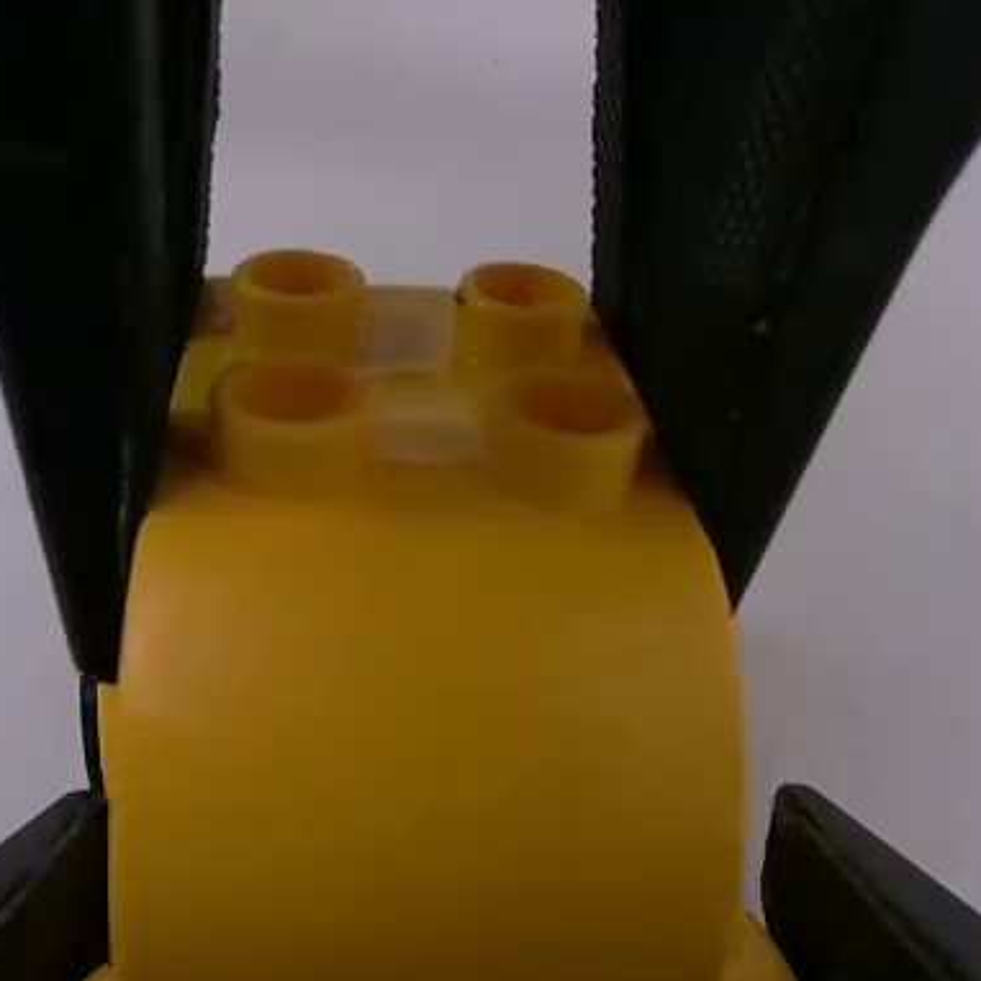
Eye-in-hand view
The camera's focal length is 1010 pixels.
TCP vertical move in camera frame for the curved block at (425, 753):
up
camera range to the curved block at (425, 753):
0.05 meters
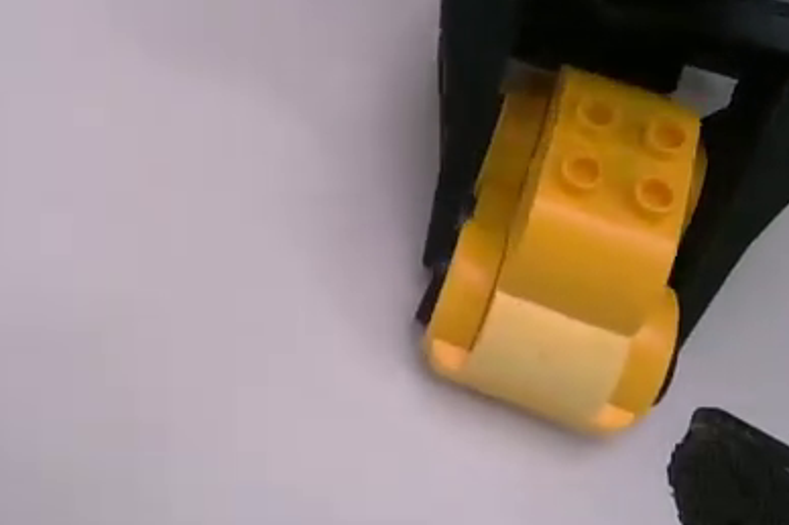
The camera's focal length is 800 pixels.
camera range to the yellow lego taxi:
0.18 meters
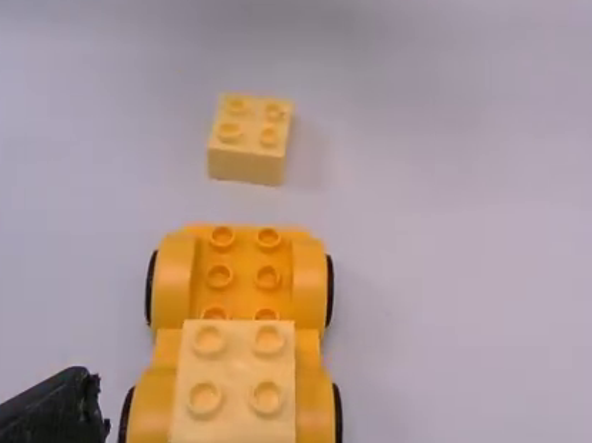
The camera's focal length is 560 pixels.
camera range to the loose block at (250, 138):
0.24 meters
